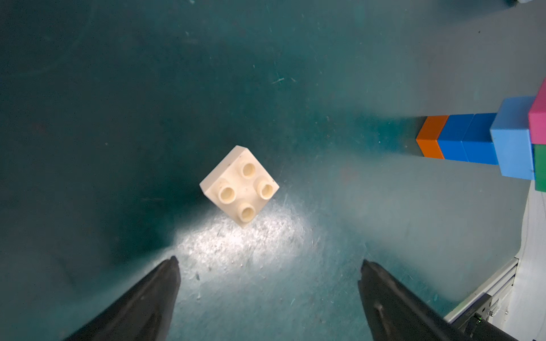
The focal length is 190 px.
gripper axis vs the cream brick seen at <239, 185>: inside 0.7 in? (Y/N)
N

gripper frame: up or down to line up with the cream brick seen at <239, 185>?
up

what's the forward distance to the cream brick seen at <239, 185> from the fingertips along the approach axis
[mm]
25 mm

